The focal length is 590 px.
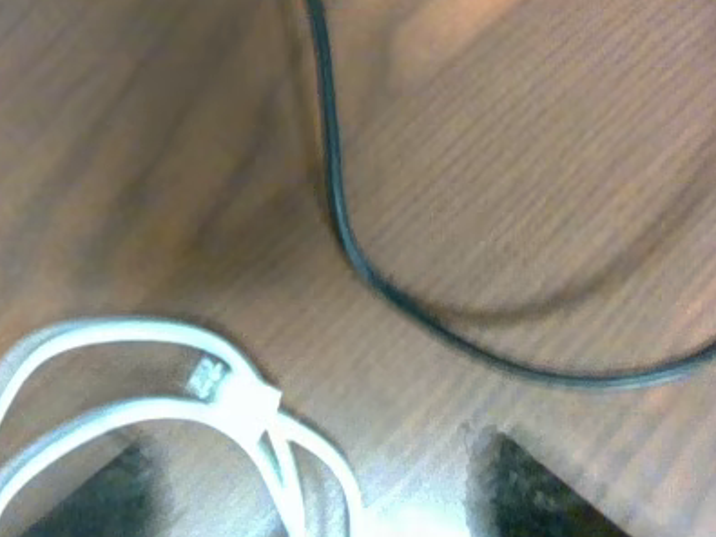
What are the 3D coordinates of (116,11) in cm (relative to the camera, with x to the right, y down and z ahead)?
(-7.2, -7.7, 17.0)

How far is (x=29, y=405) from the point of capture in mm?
161

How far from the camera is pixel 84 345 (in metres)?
0.16

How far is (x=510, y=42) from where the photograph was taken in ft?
0.60

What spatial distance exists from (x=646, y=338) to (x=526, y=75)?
0.09 m

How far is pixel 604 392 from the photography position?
0.593ft

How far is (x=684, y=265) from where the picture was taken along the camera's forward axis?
186 mm

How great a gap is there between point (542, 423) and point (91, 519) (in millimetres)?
140

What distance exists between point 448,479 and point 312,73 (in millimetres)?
126

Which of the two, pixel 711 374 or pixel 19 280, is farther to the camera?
pixel 711 374

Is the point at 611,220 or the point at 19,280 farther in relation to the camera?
the point at 611,220

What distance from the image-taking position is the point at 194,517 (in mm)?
164

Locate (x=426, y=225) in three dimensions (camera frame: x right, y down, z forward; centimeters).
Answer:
(2.0, -1.3, 17.7)

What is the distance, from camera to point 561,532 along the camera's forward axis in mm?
69

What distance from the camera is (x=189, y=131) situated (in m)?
0.17

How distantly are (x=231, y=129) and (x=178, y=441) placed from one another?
0.09m

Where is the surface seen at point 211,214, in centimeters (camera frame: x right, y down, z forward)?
(-4.3, -1.6, 17.0)

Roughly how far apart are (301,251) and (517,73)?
0.09 m

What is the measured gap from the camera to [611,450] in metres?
0.18

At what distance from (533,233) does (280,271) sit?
7.7 cm
